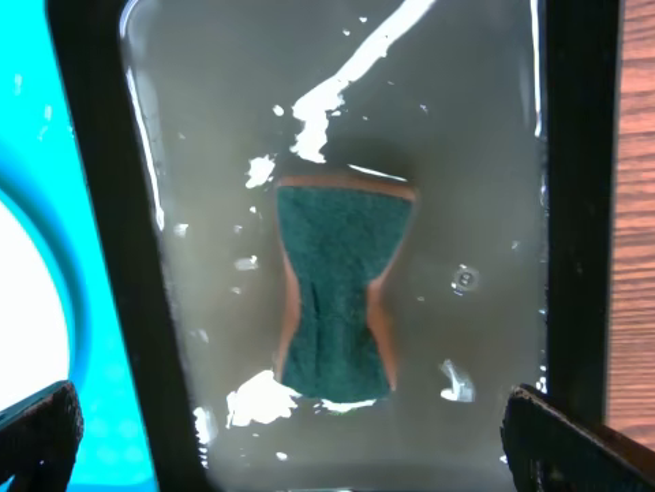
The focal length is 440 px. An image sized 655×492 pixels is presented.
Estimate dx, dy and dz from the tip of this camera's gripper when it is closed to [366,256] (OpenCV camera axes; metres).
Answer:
(0.024, -0.030, 0.088)

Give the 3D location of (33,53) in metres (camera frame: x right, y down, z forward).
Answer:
(-0.134, -0.088, 0.189)

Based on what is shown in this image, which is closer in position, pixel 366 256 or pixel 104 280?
pixel 366 256

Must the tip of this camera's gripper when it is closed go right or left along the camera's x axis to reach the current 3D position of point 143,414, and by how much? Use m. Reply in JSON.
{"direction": "left", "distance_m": 0.073}

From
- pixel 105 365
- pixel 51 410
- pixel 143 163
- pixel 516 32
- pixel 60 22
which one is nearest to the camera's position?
pixel 51 410

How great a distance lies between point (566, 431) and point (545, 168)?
13.5 cm

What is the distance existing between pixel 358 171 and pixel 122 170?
3.99 inches

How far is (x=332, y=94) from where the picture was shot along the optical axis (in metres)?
0.19

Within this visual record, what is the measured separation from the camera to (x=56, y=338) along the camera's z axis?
22.1 centimetres

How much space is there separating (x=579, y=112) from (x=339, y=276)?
0.10 metres

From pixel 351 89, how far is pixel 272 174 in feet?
0.16

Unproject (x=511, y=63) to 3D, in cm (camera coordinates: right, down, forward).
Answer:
(7.1, -7.1, 17.9)

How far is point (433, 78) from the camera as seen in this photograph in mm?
182

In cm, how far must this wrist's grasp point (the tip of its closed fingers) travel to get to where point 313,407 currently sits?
13.8

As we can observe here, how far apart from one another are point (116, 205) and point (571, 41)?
0.596 feet

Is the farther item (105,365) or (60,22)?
(105,365)

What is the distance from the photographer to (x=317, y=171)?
19.4cm

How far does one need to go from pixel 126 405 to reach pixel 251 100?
0.569 feet

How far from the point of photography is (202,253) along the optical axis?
20.7 cm

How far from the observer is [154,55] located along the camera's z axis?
0.18m

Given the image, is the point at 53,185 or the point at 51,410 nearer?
the point at 51,410

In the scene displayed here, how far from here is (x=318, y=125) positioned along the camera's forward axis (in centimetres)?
18.9

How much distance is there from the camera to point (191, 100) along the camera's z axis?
0.19m

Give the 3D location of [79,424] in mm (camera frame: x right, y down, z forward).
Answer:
(-55, 39, 93)

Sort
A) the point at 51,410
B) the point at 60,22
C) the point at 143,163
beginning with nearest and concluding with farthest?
the point at 51,410
the point at 60,22
the point at 143,163

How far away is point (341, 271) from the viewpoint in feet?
0.60

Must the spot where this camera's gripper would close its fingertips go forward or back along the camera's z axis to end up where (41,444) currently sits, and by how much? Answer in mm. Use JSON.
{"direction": "back", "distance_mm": 18}
